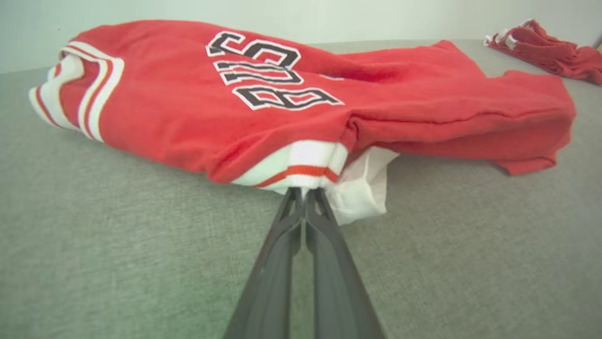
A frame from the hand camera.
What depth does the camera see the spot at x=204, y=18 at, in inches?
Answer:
approx. 16.4 inches
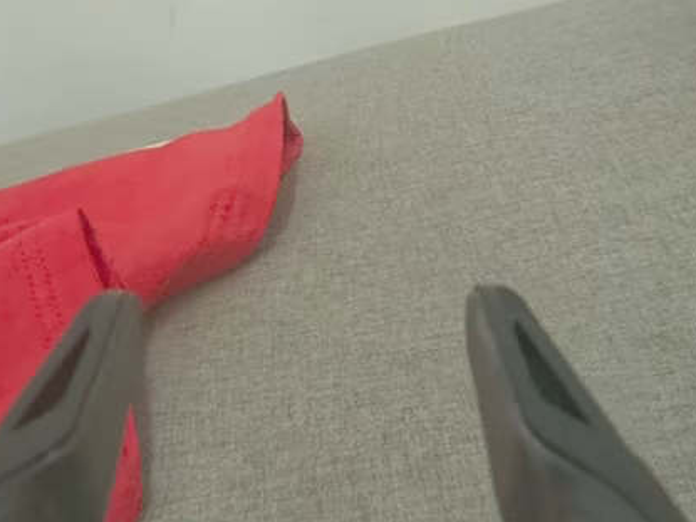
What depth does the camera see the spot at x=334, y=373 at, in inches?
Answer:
approx. 8.5 inches
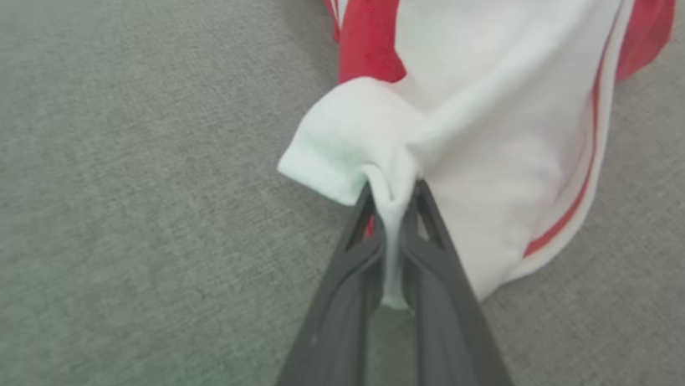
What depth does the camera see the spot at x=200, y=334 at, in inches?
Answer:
approx. 4.2 inches
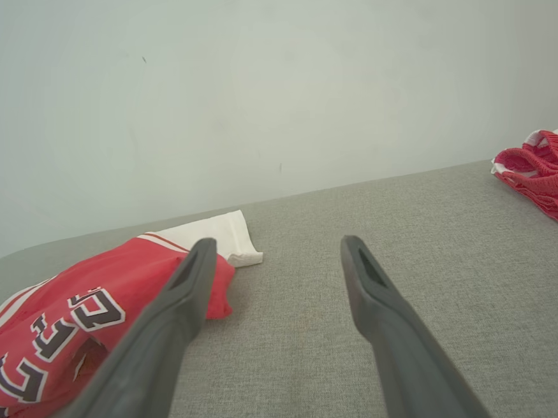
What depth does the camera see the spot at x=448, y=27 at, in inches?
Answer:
approx. 19.7 inches
